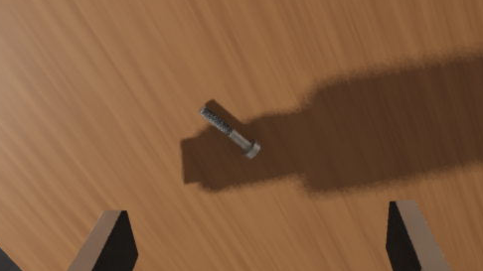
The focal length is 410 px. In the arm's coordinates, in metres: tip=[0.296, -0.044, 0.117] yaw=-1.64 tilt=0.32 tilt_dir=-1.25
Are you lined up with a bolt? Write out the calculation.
Bolt: at (232, 133)
Spot straight below the gripper: (230, 163)
Error right in the picture ≈ 0.001 m
Error up in the picture ≈ 0.015 m
Picture right, in the arm's axes = (cos(yaw), sin(yaw)) = (cos(-1.64), sin(-1.64)) = (-0.069, -0.998)
Picture up, in the arm's axes = (-sin(yaw), cos(yaw)) = (0.998, -0.069)
Move = error right * picture right + error up * picture up = 0.001 * (-0.069, -0.998) + 0.015 * (0.998, -0.069) = (0.015, -0.002) m
Target = tip + move = (0.296, -0.044) + (0.015, -0.002) = (0.311, -0.046) m
Distance to move = sqrt(0.015^2 + (-0.002)^2) = 0.015 m
Lined up (within 0.02 m)? 0.015 < 0.02, so yes
